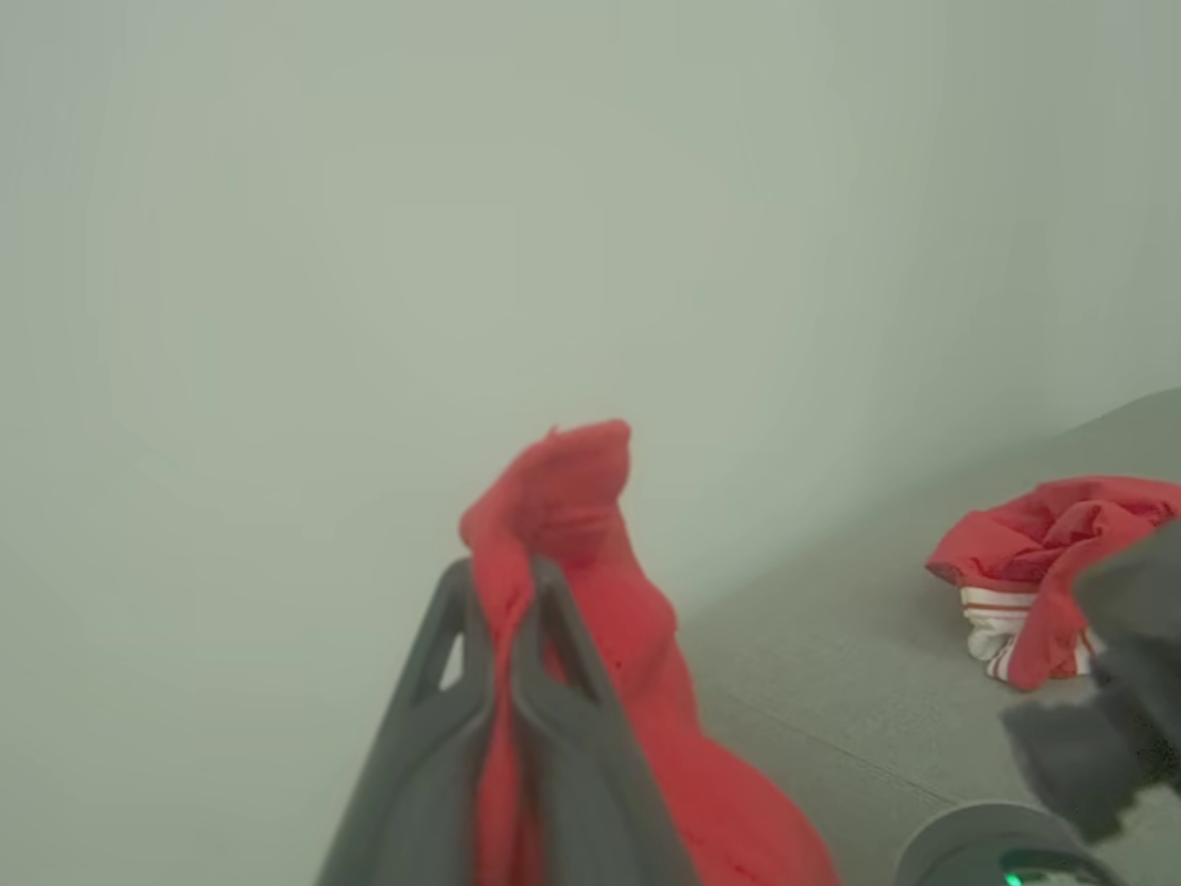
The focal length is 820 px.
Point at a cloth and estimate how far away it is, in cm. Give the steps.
Position in the image: (1015, 553)
Edge pixels: (978, 658), (1102, 477)
Size in pixels = √((1102 − 978)² + (658 − 477)²) = 219 px
True size ≈ 14.3 cm
Distance = focal length × true size / size in pixels = 820 × 14.3 / 219 = 53.5 cm
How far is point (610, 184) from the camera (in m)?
0.64
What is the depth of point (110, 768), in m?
0.54
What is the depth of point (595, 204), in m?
0.64
